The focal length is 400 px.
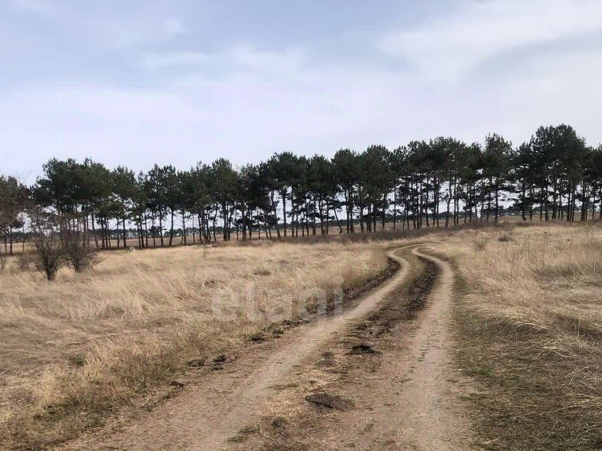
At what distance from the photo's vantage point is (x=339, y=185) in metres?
57.4

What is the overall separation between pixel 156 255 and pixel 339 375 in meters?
29.2

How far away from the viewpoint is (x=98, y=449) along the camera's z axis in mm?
3413

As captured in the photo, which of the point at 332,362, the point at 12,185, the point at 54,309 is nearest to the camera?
the point at 332,362

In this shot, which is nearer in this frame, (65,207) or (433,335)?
(433,335)

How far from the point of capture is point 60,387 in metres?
4.68

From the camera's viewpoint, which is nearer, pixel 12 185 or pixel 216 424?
pixel 216 424

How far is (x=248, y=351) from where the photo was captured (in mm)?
6399

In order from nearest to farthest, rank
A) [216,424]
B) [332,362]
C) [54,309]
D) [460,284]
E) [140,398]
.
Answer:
1. [216,424]
2. [140,398]
3. [332,362]
4. [54,309]
5. [460,284]

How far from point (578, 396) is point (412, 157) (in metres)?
54.4

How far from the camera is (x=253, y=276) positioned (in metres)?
15.2

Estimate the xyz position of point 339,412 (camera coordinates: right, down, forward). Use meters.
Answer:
(0.37, 1.87, 4.02)

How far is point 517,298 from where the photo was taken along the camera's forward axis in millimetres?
8571

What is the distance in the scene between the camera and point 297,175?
55.6 metres

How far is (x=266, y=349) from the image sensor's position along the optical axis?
6497mm

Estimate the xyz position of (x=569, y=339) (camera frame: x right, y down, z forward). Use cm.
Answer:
(379, 161, 588)

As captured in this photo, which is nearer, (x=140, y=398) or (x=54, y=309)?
(x=140, y=398)

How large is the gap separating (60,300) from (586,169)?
201 ft

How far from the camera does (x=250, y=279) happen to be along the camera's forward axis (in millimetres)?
14533

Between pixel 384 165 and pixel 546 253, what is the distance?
39069 mm

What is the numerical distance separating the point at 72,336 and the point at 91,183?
45783 millimetres

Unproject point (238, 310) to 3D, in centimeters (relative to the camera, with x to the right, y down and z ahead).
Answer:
(-148, 199, 933)

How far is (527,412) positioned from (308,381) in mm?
2281
